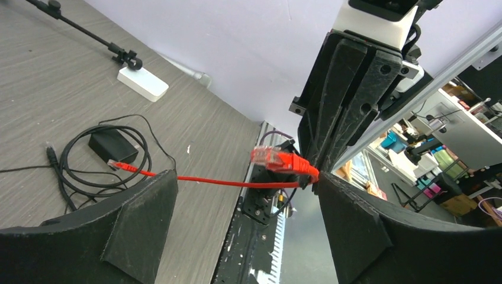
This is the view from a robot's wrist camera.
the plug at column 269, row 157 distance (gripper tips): 2.9 centimeters
